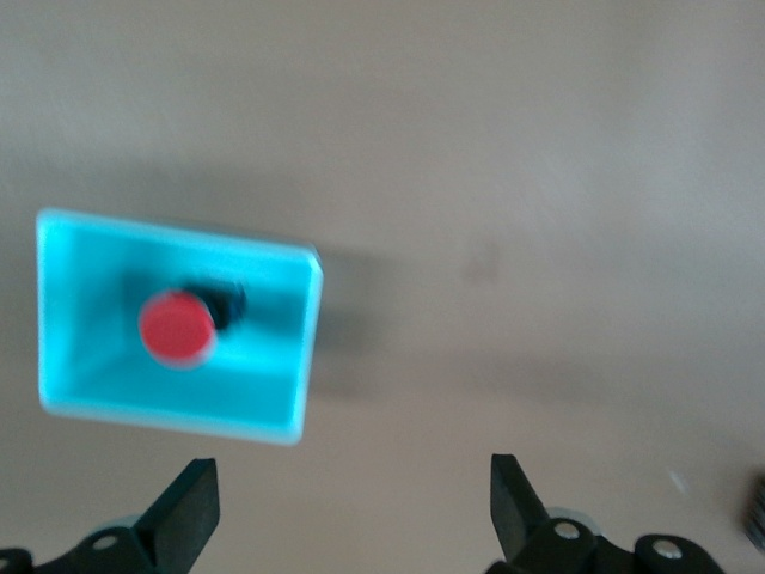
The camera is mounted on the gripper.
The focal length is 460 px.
[request] Can you estimate how wide the red button at (176, 325) actually is? (in mm) Digits only.
[reply] 37
